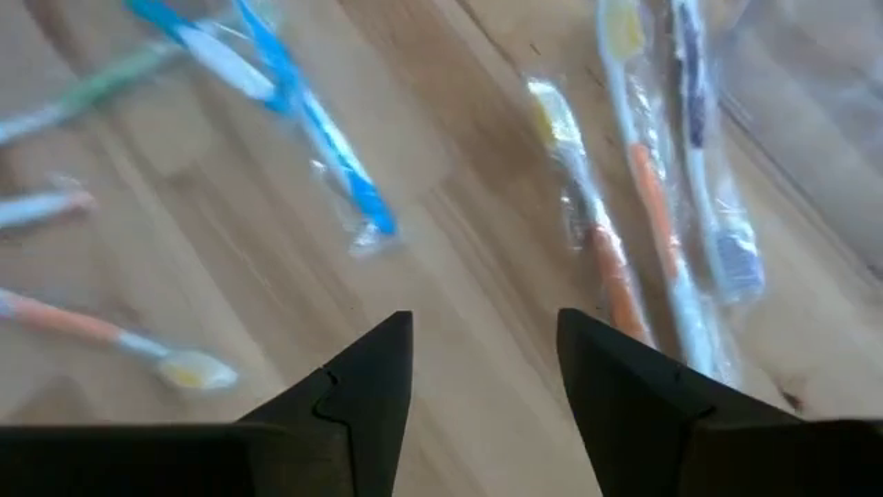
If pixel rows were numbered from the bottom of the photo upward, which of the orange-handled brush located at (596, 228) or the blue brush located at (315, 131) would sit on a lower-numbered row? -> the orange-handled brush
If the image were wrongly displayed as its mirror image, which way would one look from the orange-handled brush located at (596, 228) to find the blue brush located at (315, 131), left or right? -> right
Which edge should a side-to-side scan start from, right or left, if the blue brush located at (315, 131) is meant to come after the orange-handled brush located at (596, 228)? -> right
